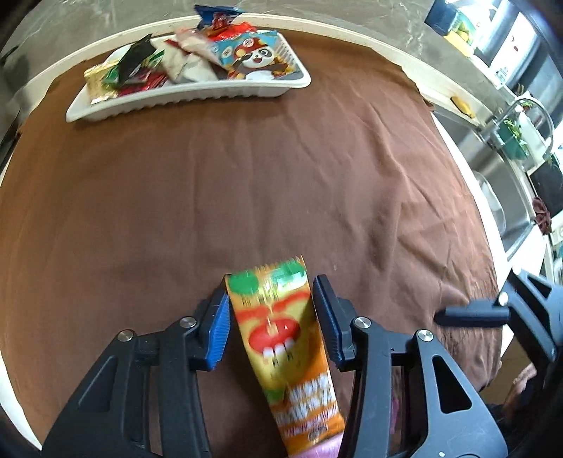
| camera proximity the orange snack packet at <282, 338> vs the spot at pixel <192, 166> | the orange snack packet at <282, 338> |
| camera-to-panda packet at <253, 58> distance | 6.7 inches |
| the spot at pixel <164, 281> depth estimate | 4.6 inches |
